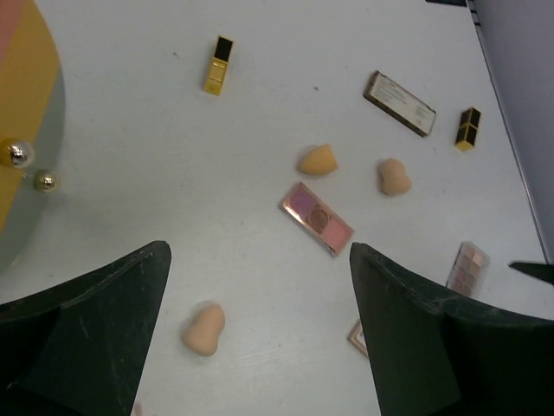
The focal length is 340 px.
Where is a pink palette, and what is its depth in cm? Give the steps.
Pixel: (303, 204)
Opposite edges: (289, 192), (345, 244)
Apparent size = √((345 - 289)² + (244 - 192)²) = 76 px
Actual size ≈ 10.7 cm
Distance = focal length × actual size / apparent size = 340 × 10.7 / 76 = 47.9 cm
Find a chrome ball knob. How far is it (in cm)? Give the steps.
Pixel: (47, 181)
Opposite edges: (47, 170), (47, 192)
Apparent size = 192 - 170 = 22 px
Actual size ≈ 2.1 cm
Distance = focal length × actual size / apparent size = 340 × 2.1 / 22 = 32.5 cm
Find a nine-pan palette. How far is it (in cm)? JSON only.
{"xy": [472, 262], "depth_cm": 53.9}
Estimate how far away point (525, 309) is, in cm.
56.4
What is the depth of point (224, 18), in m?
0.486
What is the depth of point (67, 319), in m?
0.078
